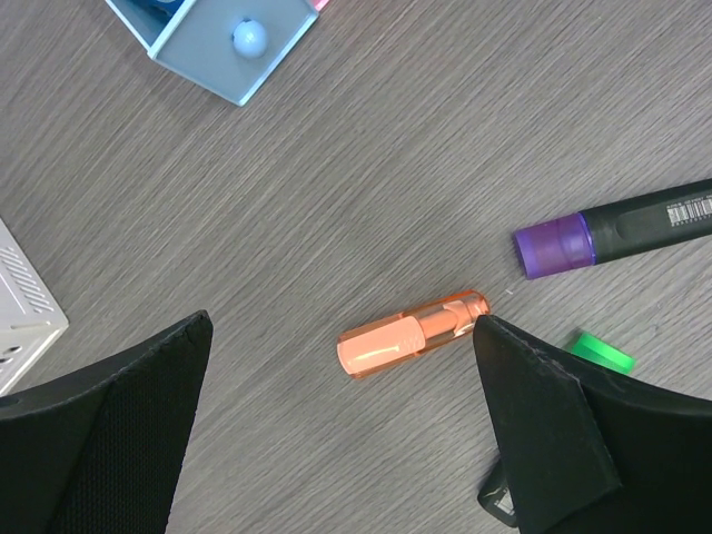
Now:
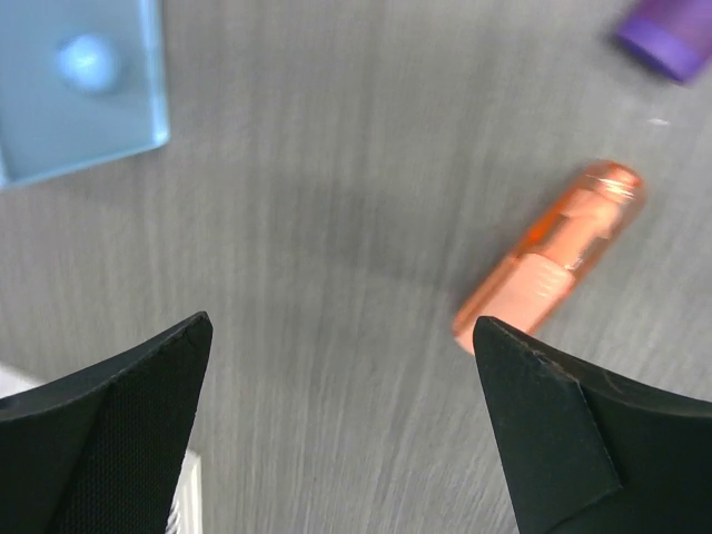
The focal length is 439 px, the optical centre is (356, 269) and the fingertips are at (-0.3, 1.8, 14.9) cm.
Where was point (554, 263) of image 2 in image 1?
[421, 330]
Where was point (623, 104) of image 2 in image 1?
[500, 271]
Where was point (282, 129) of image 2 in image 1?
[319, 153]
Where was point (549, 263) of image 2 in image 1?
[418, 328]
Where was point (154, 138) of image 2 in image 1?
[240, 98]
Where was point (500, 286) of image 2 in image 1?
[382, 325]
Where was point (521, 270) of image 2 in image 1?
[400, 322]
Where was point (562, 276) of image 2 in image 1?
[420, 341]
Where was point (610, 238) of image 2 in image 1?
[456, 336]
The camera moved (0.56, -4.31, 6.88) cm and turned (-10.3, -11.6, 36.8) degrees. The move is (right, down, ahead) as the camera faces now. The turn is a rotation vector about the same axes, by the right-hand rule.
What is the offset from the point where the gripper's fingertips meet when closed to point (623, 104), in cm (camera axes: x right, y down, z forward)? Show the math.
Match in image 1: (500, 271)
Lens distortion: small
Corrected for the turn = (500, 271) rotated by (10.3, 11.6, -36.8) degrees = (549, 64)
Shift in x = 549 - 623 = -74 px
Pixels from centre = 549 - 356 = 193 px
Depth = (focal length · move right - pixels from centre · move ahead) / shift = (439 · 0.56 - 193 · 6.88) / (-74) = (245.84 - 1327.84) / (-74) = -1082 / (-74) = 14.6 cm
Right of the camera ≈ 9.0 cm
Down from the camera ≈ -5.6 cm
Offset = (right, down, depth) - fingertips = (9.0, -5.6, 14.6) - (-0.3, 1.8, 14.9) = (9.3, -7.4, -0.3) cm
Is that point where the fingertips would close? no
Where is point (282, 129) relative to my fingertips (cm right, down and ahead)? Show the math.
Match in image 1: (319, 153)
Lens distortion: small
Corrected for the turn = (319, 153) rotated by (10.3, 11.6, -36.8) degrees = (312, 91)
Shift in y = 91 - 129 = -38 px
Pixels from centre = 91 - 269 = -178 px
Depth = (focal length · move down - pixels from centre · move ahead) / shift = (439 · (-4.31) - (-178) · 6.88) / (-38) = (-1892.09 - (-1224.64)) / (-38) = -667.45 / (-38) = 17.6 cm
Right of the camera = (x - centre x) · depth / focal length = (282 - 356) · 17.6 / 439 = -3.0 cm
Down from the camera = (y - centre y) · depth / focal length = (129 - 269) · 17.6 / 439 = -5.6 cm
Offset = (right, down, depth) - fingertips = (-3.0, -5.6, 17.6) - (-0.3, 1.8, 14.9) = (-2.7, -7.4, 2.7) cm
Is that point where the fingertips would close? no
